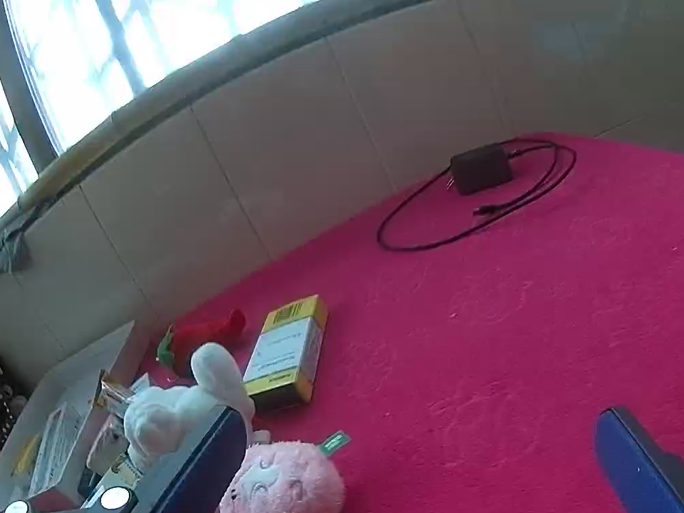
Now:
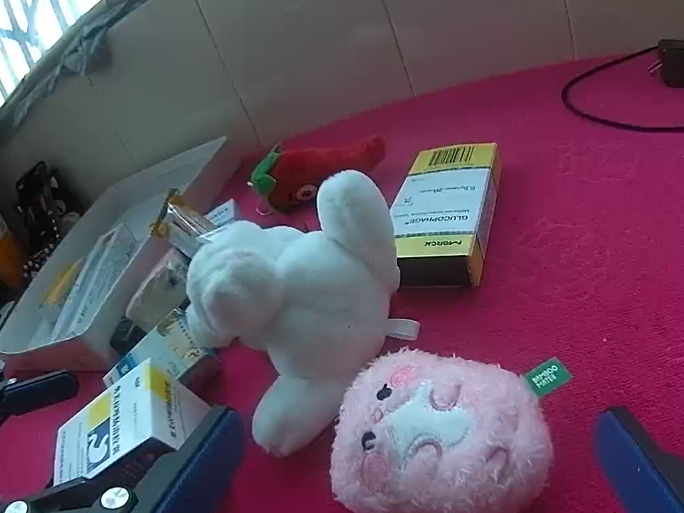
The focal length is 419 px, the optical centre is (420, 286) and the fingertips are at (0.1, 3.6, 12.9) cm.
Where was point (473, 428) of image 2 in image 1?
[280, 473]
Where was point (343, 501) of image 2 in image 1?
out of view
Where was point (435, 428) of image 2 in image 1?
[262, 478]
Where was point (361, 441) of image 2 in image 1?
[230, 495]
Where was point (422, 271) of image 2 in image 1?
[271, 399]
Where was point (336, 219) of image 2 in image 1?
[203, 376]
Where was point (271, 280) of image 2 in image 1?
[172, 419]
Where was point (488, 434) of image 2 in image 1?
[288, 474]
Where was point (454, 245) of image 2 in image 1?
[287, 377]
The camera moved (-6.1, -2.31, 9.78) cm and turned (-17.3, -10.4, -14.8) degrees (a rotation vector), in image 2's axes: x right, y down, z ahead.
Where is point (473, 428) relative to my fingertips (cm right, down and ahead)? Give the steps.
Same point in image 1: (280, 473)
Lens distortion: too large to triangulate
Depth by eye ≈ 11.1 cm
Right of the camera ≈ 1.5 cm
Down from the camera ≈ 3.9 cm
From the fingertips = (right, down, depth) - fingertips = (1.5, 3.9, 11.1) - (0.1, 3.6, 12.9) = (1.4, 0.3, -1.8) cm
Is that point where the fingertips would close? yes
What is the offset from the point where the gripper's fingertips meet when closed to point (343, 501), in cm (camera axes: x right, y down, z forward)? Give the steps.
Same point in image 1: out of view, so can't triangulate
Depth by eye ≈ 11.9 cm
Right of the camera ≈ -2.4 cm
Down from the camera ≈ 6.8 cm
From the fingertips = (right, down, depth) - fingertips = (-2.4, 6.8, 11.9) - (0.1, 3.6, 12.9) = (-2.5, 3.2, -1.0) cm
Is that point where the fingertips would close? no
